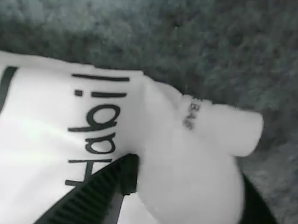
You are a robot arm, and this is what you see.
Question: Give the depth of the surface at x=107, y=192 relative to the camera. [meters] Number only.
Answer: 0.098

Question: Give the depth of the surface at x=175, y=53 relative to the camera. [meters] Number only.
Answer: 0.080

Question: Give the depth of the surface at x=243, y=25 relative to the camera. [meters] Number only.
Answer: 0.074

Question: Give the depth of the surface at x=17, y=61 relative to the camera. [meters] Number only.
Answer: 0.080

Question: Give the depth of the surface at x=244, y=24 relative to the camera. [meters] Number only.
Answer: 0.074

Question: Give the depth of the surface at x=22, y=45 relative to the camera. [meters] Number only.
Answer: 0.078

